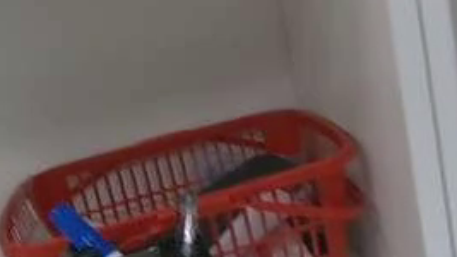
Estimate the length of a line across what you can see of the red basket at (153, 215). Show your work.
True span: about 25.3 cm
Edge pixels: (2, 215), (358, 215)
Span in the image = 358 - 2 = 356 px
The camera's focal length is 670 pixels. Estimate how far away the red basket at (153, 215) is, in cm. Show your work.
Distance from the camera = focal length * true span / span in the image = 670 * 25.3 / 356 = 47.6 cm
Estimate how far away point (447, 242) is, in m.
0.42
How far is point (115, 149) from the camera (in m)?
0.58
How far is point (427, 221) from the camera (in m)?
0.41
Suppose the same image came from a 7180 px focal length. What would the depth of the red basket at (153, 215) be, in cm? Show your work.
Distance from the camera = focal length * true span / span in the image = 7180 * 25.3 / 356 = 510.3 cm
